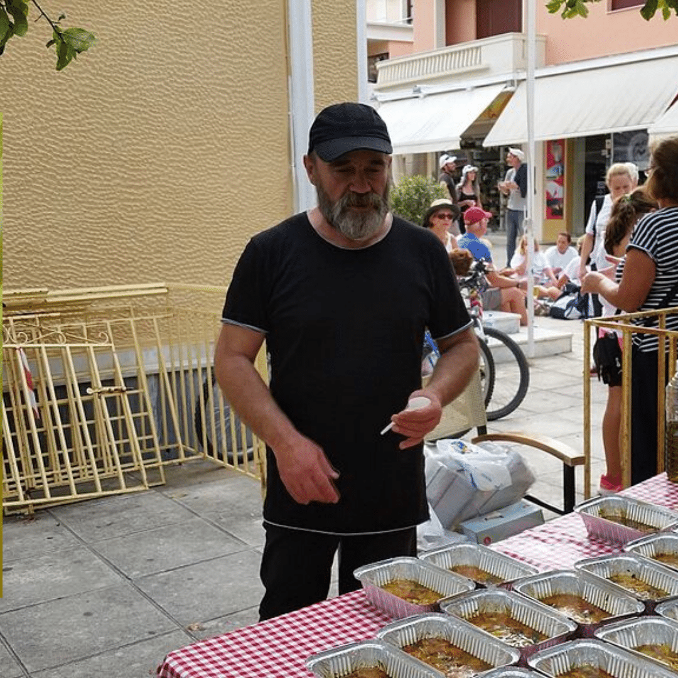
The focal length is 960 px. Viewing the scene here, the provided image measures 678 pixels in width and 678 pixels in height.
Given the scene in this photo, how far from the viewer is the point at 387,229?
281 cm

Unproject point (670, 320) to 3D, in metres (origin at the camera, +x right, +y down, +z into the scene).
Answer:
(1.60, -0.09, 4.62)

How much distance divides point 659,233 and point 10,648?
3.44 meters

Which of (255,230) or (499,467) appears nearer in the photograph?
(499,467)

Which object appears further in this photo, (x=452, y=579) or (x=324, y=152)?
(x=324, y=152)

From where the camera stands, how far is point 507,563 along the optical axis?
90.9 inches

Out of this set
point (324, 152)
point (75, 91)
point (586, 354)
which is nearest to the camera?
point (324, 152)

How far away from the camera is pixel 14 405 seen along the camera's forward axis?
6000mm

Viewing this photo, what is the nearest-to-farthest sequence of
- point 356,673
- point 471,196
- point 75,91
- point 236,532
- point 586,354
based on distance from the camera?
point 356,673, point 586,354, point 236,532, point 75,91, point 471,196

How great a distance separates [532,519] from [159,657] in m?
1.91

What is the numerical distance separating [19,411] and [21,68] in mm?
2237

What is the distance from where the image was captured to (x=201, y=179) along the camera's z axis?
698 centimetres

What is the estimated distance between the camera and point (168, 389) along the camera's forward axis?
22.1 ft

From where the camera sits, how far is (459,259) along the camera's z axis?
772 centimetres

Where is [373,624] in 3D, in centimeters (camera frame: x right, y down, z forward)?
(8, 63, 212)

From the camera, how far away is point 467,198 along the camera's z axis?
17.3 meters

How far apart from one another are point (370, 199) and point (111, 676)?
2.31 meters

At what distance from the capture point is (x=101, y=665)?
3920 mm

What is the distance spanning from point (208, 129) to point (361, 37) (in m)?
1.47

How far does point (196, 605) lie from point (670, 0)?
3.23 metres

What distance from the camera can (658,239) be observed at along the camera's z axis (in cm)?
449

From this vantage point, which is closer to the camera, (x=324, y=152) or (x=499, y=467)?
(x=324, y=152)

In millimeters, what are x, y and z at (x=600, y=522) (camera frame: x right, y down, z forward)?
(696, 489, 2551)
